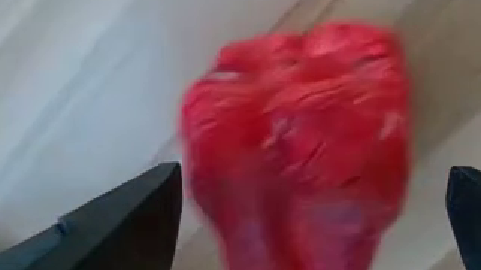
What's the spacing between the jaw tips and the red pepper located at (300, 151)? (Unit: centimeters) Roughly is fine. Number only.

1

